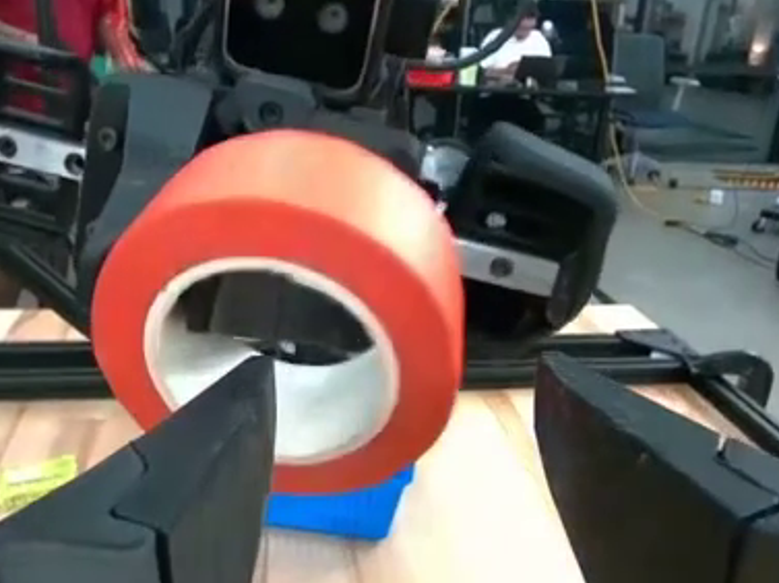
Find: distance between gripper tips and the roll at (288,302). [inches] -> The fingertips are 1.1 in from the roll at (288,302).
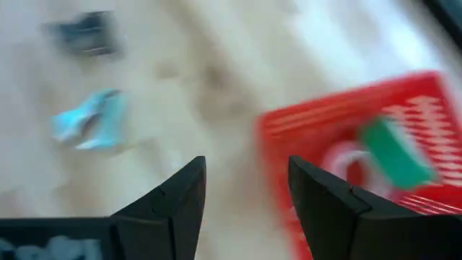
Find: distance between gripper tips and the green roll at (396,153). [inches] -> The fingertips are 5.9 in from the green roll at (396,153).
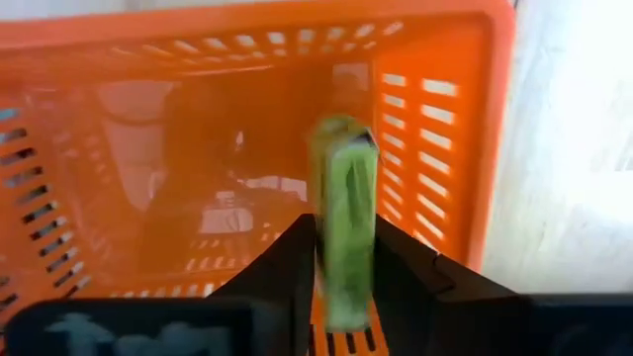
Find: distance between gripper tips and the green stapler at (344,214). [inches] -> The fingertips are 1.2 in from the green stapler at (344,214).
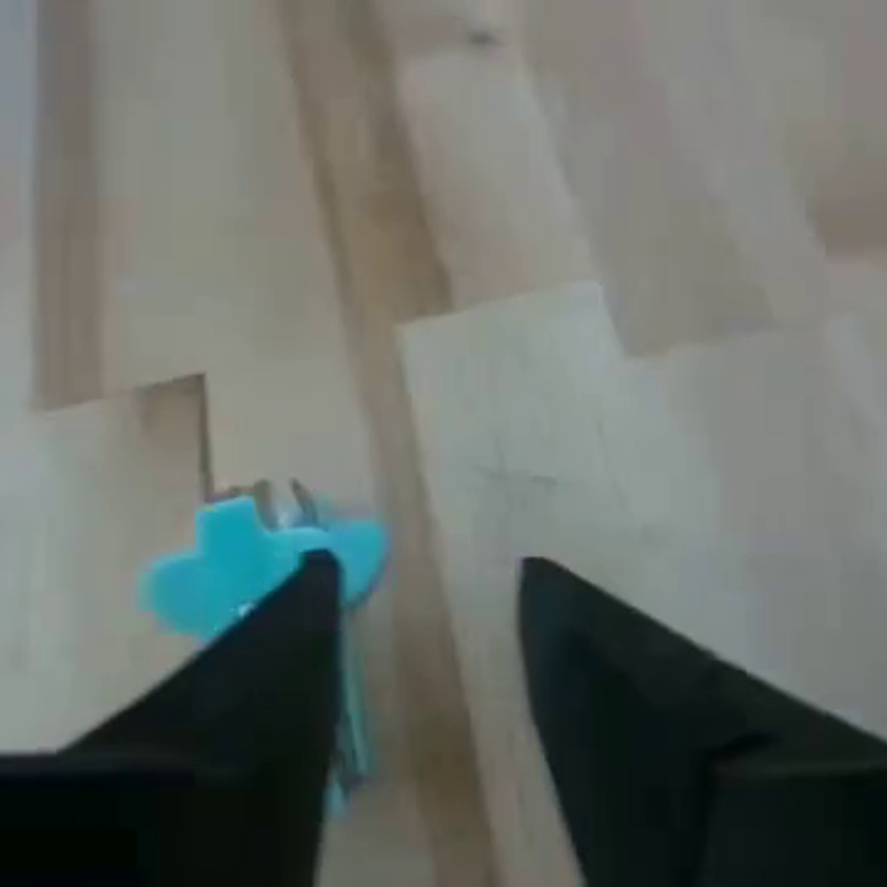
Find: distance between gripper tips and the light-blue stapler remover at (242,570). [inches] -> The fingertips are 1.5 in from the light-blue stapler remover at (242,570).
